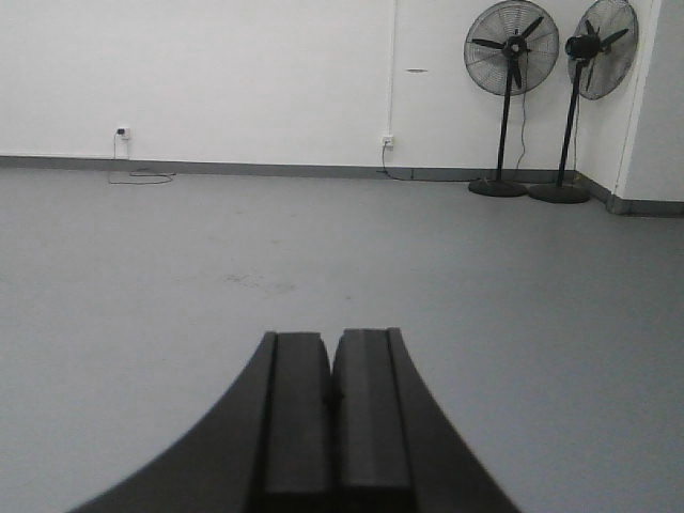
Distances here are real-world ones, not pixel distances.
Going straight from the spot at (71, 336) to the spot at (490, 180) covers 9.6 feet.
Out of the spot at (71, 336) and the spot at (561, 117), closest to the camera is the spot at (71, 336).
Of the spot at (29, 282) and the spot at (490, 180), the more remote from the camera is the spot at (490, 180).
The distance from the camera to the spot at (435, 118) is 12.6 feet.
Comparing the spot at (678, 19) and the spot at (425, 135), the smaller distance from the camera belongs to the spot at (678, 19).
